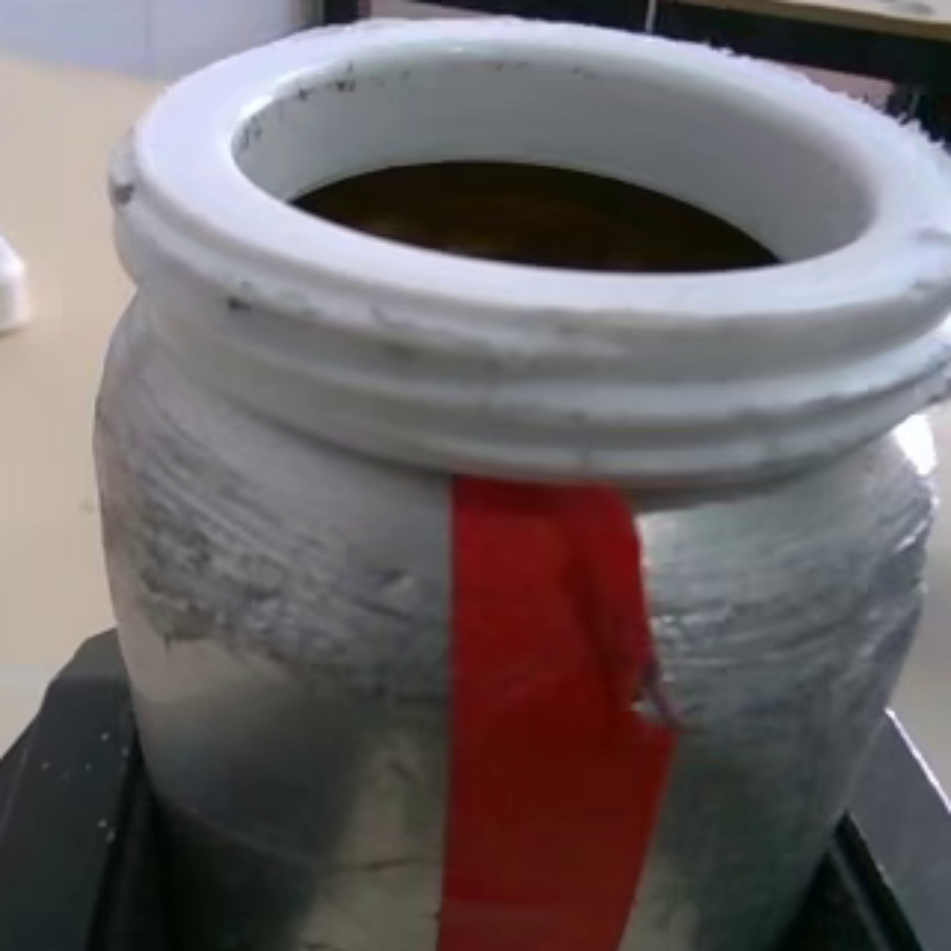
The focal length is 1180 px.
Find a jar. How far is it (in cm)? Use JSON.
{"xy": [514, 570], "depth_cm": 5.3}
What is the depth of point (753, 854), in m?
0.06
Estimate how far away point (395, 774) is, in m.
0.06
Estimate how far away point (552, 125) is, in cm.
6.7
